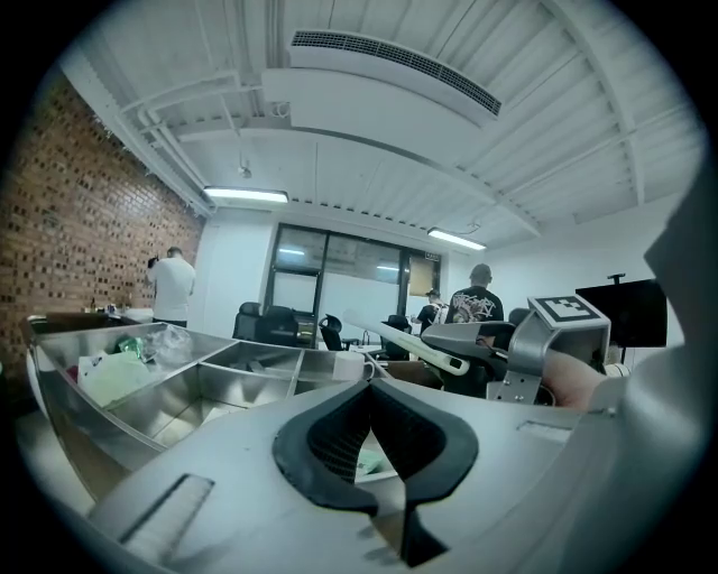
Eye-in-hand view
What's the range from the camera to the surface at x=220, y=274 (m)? Approx. 2.337 meters
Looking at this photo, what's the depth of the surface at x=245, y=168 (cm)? Approx. 143.7 centimeters
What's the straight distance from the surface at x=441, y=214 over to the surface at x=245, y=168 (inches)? Approx. 112.0 inches
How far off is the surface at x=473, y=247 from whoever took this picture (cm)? Approx. 241.6 centimeters
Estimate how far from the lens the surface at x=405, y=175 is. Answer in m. Approx. 1.837 meters
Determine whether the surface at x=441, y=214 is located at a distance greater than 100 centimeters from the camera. Yes
